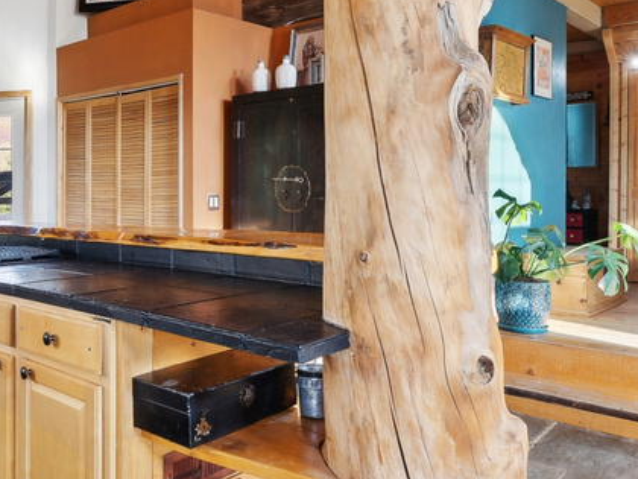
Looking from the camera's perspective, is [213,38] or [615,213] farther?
[615,213]

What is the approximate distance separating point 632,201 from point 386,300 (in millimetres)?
7032

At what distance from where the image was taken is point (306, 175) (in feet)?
13.9

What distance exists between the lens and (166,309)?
66.7 inches

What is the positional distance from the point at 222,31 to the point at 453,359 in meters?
3.60

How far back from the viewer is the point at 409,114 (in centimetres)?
147

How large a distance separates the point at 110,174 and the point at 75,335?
10.9 ft

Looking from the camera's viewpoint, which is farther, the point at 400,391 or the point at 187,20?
the point at 187,20

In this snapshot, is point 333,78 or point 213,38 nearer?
point 333,78

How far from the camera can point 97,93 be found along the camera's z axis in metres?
4.94

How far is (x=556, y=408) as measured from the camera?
3.88 meters

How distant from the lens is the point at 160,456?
6.06 ft

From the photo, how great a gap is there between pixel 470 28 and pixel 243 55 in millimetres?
3449

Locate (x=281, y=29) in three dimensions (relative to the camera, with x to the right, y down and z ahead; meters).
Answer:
(-0.31, -1.58, 4.99)

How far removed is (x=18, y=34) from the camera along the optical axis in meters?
5.43

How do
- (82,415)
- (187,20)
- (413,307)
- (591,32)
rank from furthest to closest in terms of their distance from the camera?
(591,32) → (187,20) → (82,415) → (413,307)

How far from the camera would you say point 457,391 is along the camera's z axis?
1481mm

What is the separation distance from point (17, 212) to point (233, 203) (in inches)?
89.4

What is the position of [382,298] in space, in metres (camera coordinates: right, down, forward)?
(0.12, 0.12, 1.50)

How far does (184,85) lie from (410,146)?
319 cm

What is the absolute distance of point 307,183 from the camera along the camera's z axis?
13.8 feet

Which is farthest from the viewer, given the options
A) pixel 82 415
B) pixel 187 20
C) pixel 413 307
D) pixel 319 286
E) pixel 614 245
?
pixel 614 245

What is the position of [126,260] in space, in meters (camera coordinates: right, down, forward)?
(-0.79, 0.08, 2.63)
